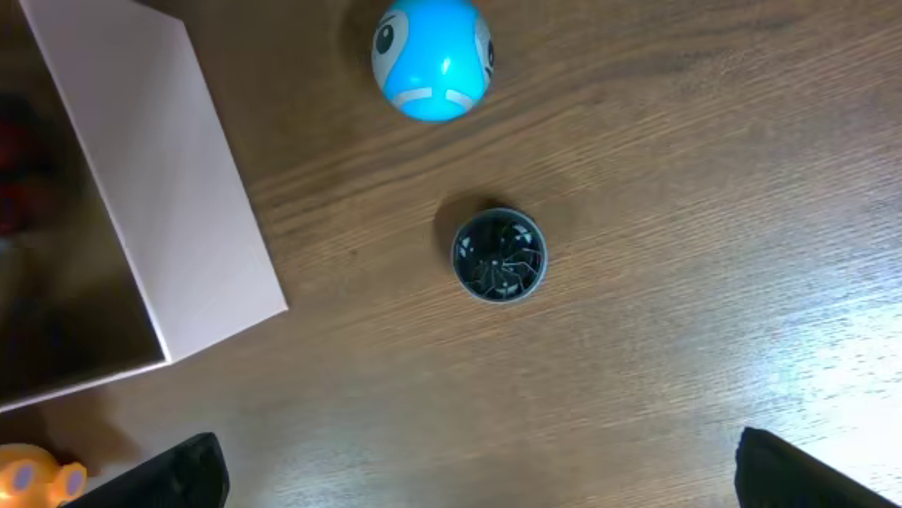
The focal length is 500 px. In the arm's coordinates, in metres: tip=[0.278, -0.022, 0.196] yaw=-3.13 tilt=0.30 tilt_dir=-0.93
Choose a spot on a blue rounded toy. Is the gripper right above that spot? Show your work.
Blue rounded toy: at (432, 41)
Spot straight below the gripper: (530, 280)
Error right in the image: about -0.044 m
Error up in the image: about 0.114 m
Image right, in the arm's axes = (cos(yaw), sin(yaw)) = (cos(-3.13), sin(-3.13)) = (-1.000, -0.012)
Image up, in the arm's axes = (-sin(yaw), cos(yaw)) = (0.012, -1.000)
Move = error right * image right + error up * image up = -0.044 * (-1.000, -0.012) + 0.114 * (0.012, -1.000) = (0.045, -0.113) m
Target = tip + move = (0.278, -0.022) + (0.045, -0.113) = (0.323, -0.135) m
Distance to move = sqrt(0.045^2 + (-0.113)^2) = 0.122 m
Lined up (within 0.02 m)? 0.122 >= 0.02, so no
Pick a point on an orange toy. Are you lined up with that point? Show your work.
Orange toy: at (27, 485)
Spot straight below the gripper: (530, 280)
Error right in the image: about -0.352 m
Error up in the image: about -0.162 m
Image right, in the arm's axes = (cos(yaw), sin(yaw)) = (cos(-3.13), sin(-3.13)) = (-1.000, -0.012)
Image up, in the arm's axes = (-sin(yaw), cos(yaw)) = (0.012, -1.000)
Move = error right * image right + error up * image up = -0.352 * (-1.000, -0.012) + (-0.162) * (0.012, -1.000) = (0.350, 0.166) m
Target = tip + move = (0.278, -0.022) + (0.350, 0.166) = (0.628, 0.144) m
Distance to move = sqrt(0.350^2 + 0.166^2) = 0.387 m
Lined up (within 0.02 m)? 0.387 >= 0.02, so no
